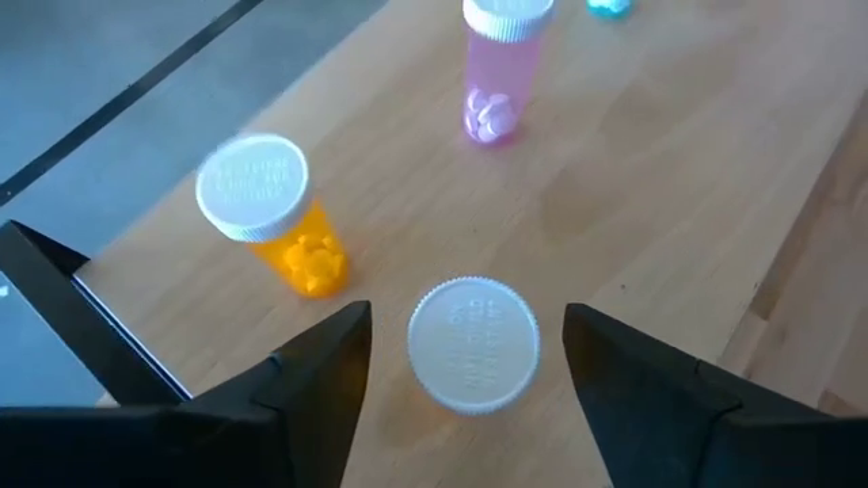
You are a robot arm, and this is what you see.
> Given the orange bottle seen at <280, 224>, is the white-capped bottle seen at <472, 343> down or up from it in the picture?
down
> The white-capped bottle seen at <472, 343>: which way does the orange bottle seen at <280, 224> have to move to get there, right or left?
right
